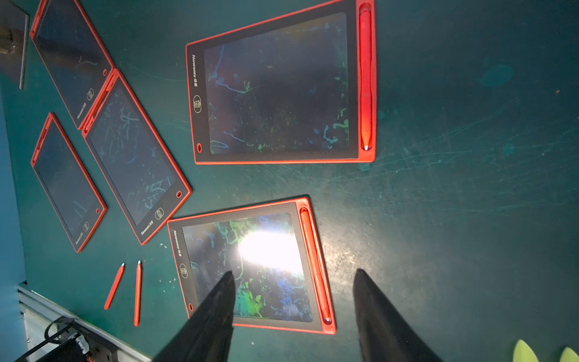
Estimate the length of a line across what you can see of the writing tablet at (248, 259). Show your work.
Physical size: about 14.7 cm
Edge pixels: (240, 208), (260, 327)
Size in pixels = sqrt((260 - 240)^2 + (327 - 208)^2) = 121 px
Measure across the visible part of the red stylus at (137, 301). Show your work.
Physical size: about 11.7 cm
Edge pixels: (136, 326), (139, 260)
Size in pixels = sqrt((139 - 136)^2 + (326 - 260)^2) = 66 px
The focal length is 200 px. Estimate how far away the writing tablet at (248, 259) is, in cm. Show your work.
Depth = focal length * physical size / size in pixels = 200 * 14.7 / 121 = 24.3 cm
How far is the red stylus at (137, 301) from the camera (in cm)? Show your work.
Depth = focal length * physical size / size in pixels = 200 * 11.7 / 66 = 35.5 cm
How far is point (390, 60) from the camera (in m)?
0.18
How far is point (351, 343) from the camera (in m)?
0.22
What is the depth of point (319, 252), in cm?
22.3
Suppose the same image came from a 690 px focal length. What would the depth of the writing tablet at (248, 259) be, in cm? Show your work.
Depth = focal length * physical size / size in pixels = 690 * 14.7 / 121 = 83.8 cm
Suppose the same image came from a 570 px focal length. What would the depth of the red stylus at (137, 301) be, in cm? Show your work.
Depth = focal length * physical size / size in pixels = 570 * 11.7 / 66 = 101.0 cm
